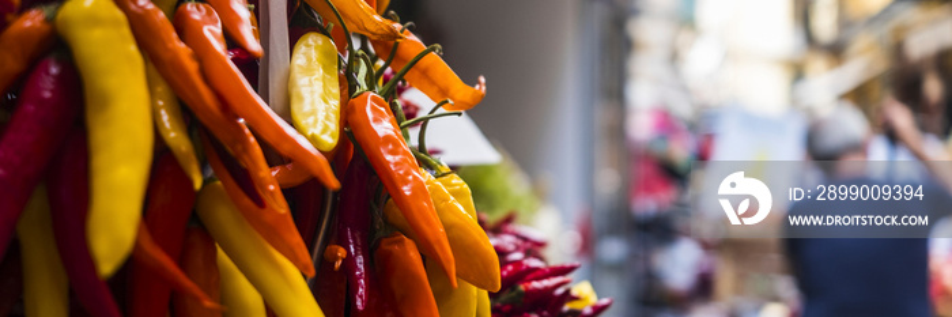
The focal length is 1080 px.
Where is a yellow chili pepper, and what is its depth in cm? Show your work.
Position in the image: (172, 124)
Edges: (146, 61), (197, 189)
Apparent size = √((197 − 146)² + (189 − 61)²) = 138 px
Real size ≈ 7.0 cm
Distance from the camera = focal length × real size ÷ apparent size = 1080 × 7.0 ÷ 138 = 54.8 cm
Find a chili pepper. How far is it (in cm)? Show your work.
Position in the image: (399, 173)
Edges: (358, 97), (453, 280)
Apparent size = √((453 − 358)² + (280 − 97)²) = 206 px
Real size ≈ 11.7 cm
Distance from the camera = focal length × real size ÷ apparent size = 1080 × 11.7 ÷ 206 = 61.3 cm
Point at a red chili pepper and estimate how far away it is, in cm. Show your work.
Position in the image: (169, 267)
Edges: (136, 238), (221, 309)
Apparent size = √((221 − 136)² + (309 − 238)²) = 111 px
Real size ≈ 5.5 cm
Distance from the camera = focal length × real size ÷ apparent size = 1080 × 5.5 ÷ 111 = 53.5 cm
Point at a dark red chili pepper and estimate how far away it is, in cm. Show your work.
Position in the image: (552, 271)
Edges: (522, 279), (581, 264)
Apparent size = √((581 − 522)² + (279 − 264)²) = 61 px
Real size ≈ 4.7 cm
Distance from the camera = focal length × real size ÷ apparent size = 1080 × 4.7 ÷ 61 = 83.2 cm
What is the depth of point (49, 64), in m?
0.540
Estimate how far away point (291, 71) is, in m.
0.623
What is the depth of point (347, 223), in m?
0.638
